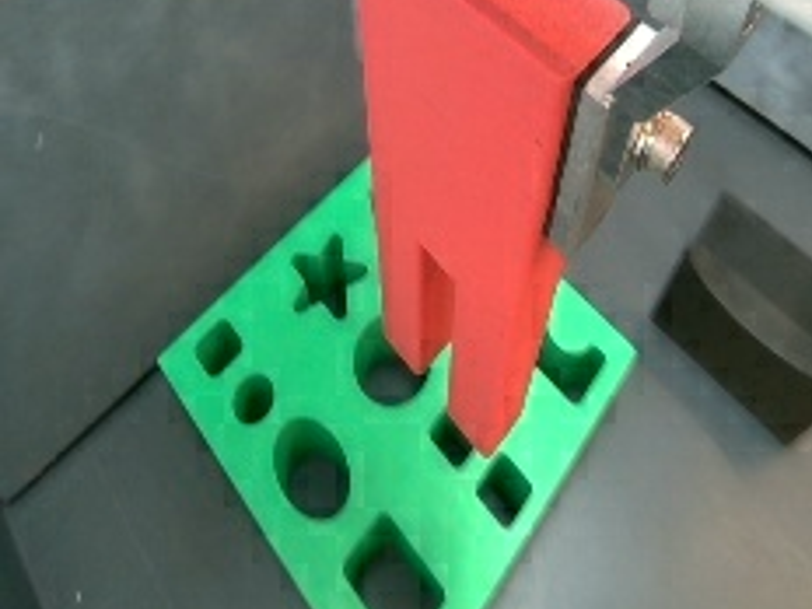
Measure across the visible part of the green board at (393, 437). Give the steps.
Physical size ~ 24.2 cm
Edges: (200, 320), (535, 524)
Size in pixels = sqrt((535 - 200)**2 + (524 - 320)**2) = 392 px
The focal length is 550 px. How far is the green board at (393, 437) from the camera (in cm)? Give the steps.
Distance from the camera = focal length * physical size / size in pixels = 550 * 24.2 / 392 = 34.0 cm
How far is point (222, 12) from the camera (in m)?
0.408
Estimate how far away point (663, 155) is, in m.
0.119
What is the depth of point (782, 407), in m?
0.386
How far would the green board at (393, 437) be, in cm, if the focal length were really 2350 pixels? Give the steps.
Distance from the camera = focal length * physical size / size in pixels = 2350 * 24.2 / 392 = 145.1 cm
